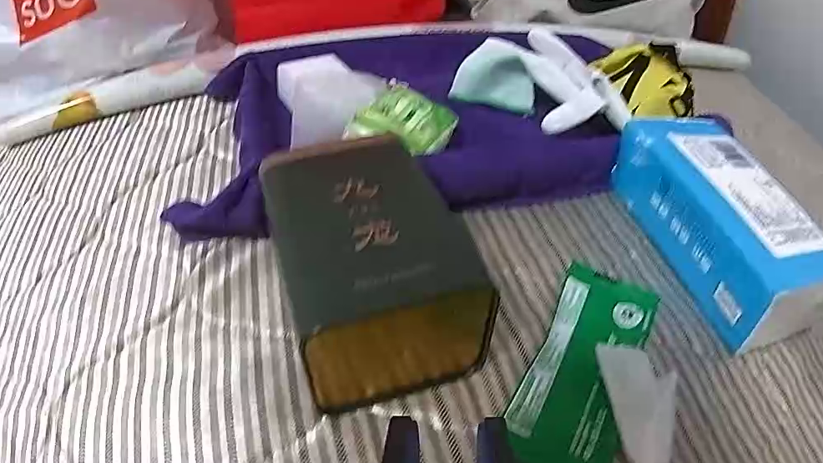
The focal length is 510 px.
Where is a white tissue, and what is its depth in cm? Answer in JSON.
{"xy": [638, 450], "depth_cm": 21.0}
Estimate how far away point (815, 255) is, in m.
0.23
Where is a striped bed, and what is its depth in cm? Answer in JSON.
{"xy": [62, 391], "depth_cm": 21.3}
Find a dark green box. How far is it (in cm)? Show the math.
Position in the image: (371, 257)
Opposite edges: (282, 293), (470, 236)
Apparent size = √((470 − 282)² + (293 − 236)²) = 196 px
Actual size ≈ 8.0 cm
Depth = focal length × actual size / apparent size = 510 × 8.0 / 196 = 20.8 cm
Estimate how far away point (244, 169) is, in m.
0.27
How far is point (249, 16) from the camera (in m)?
0.44
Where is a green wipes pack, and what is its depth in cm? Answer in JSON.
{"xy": [579, 383], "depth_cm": 23.8}
